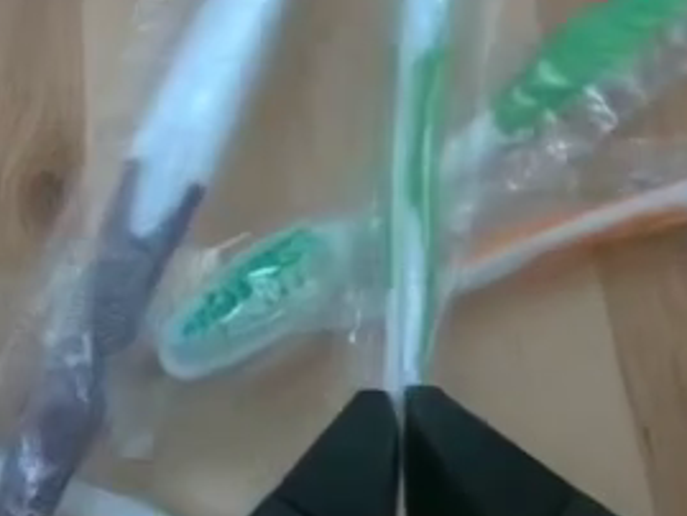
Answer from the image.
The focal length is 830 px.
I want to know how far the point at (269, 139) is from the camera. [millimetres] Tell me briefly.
Estimated at 152 mm.
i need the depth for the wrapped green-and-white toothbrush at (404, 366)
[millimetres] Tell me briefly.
Roughly 131 mm from the viewpoint.
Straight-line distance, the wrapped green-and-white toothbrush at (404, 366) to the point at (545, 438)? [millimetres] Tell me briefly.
24 mm
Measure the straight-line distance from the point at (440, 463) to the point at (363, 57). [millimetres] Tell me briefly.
Looks like 93 mm.
